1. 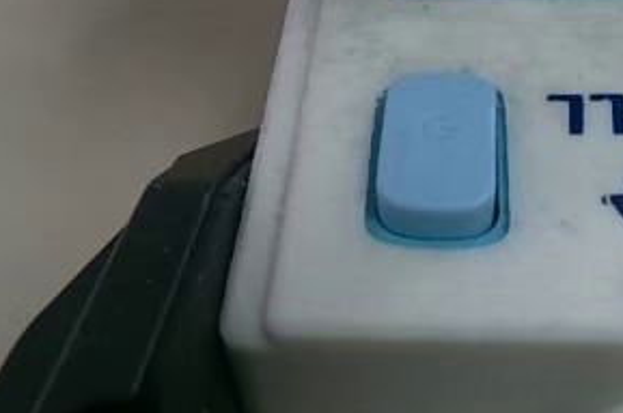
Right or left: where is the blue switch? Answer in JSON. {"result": "right"}
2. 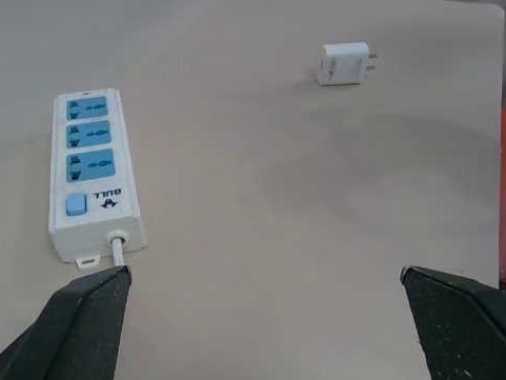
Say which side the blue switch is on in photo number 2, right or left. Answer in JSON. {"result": "left"}
